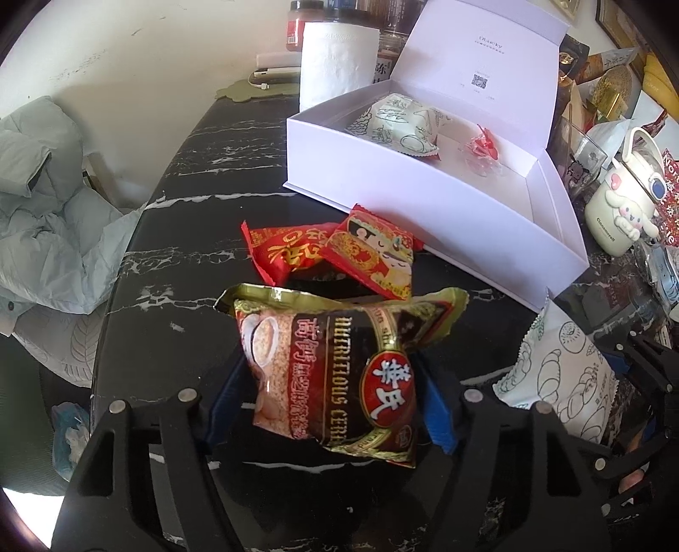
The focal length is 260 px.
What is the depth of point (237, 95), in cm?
33.8
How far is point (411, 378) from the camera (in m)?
0.08
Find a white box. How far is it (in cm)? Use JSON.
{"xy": [510, 229], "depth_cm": 12.5}
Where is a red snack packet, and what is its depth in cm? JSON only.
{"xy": [368, 248], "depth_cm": 12.8}
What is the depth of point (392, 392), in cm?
7.8
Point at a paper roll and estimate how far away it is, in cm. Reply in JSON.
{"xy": [338, 52], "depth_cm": 20.4}
